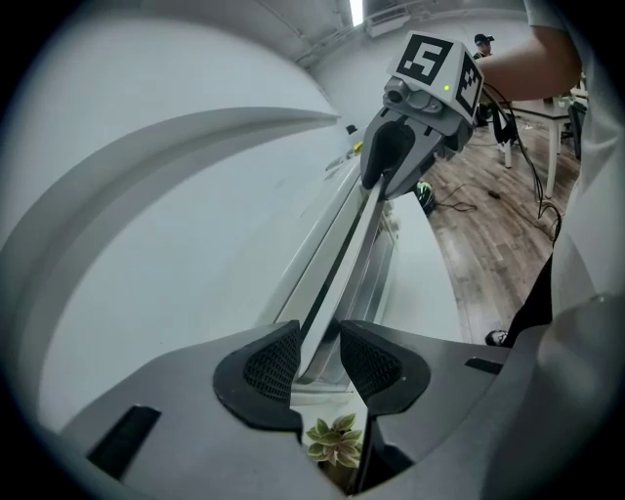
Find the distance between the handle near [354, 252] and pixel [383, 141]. 15.7 cm
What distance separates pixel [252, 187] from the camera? 66.9 cm
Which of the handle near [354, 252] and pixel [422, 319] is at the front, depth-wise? the handle near [354, 252]
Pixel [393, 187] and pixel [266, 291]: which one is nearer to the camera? pixel [266, 291]
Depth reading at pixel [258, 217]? 65.8 cm
